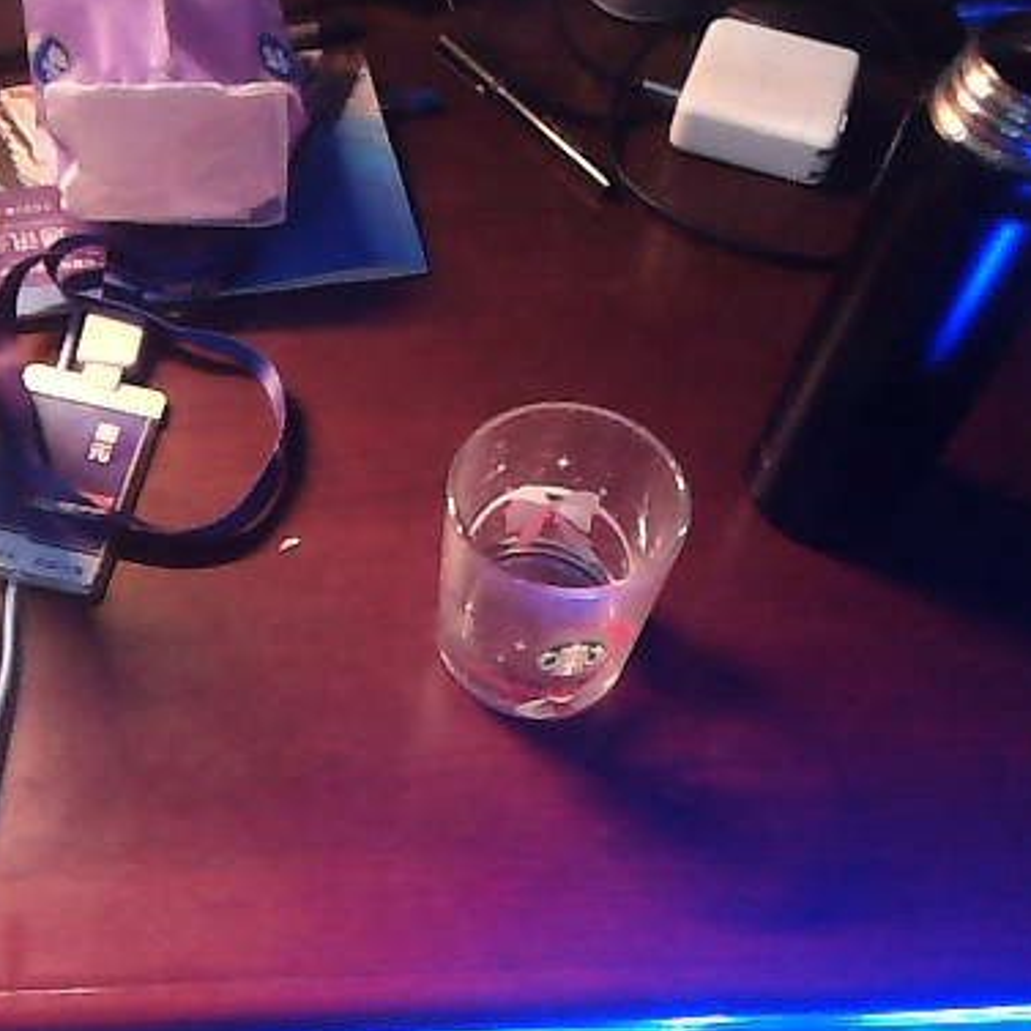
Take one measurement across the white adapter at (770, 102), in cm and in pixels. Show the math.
Actual size ≈ 8.0 cm
Endpoints: (684, 79), (845, 122)
Size in the image = sqrt((845 - 684)^2 + (122 - 79)^2) = 167 px
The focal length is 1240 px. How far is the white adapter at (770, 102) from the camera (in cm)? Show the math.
Depth = focal length * actual size / size in the image = 1240 * 8.0 / 167 = 59.4 cm
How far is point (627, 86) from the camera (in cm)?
63.4
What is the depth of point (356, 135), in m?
0.60
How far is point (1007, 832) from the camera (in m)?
0.45
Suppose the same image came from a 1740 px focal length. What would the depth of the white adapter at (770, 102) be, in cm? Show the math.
Depth = focal length * actual size / size in the image = 1740 * 8.0 / 167 = 83.4 cm
